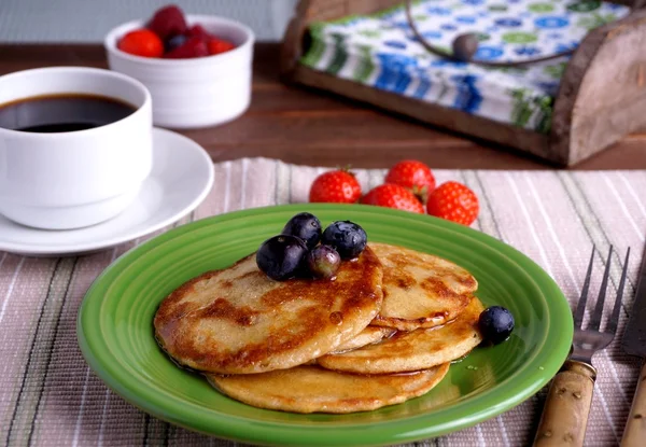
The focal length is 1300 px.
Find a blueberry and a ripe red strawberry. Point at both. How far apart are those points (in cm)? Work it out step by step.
Blueberry: at (281, 256), depth ~ 54.1 cm
Ripe red strawberry: at (393, 198), depth ~ 67.9 cm
Difference across the image ~ 6.0 cm
Depth difference = 67.9 - 54.1 = 13.8 cm
Total distance = sqrt(difference across the image**2 + depth difference**2) = sqrt(6.0**2 + 13.8**2) = 15.0 cm
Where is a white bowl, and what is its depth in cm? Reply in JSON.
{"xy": [192, 77], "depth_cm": 83.1}
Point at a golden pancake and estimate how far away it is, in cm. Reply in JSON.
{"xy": [325, 389], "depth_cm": 51.2}
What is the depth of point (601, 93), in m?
0.778
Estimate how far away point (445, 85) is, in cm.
84.0
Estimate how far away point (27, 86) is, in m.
0.687
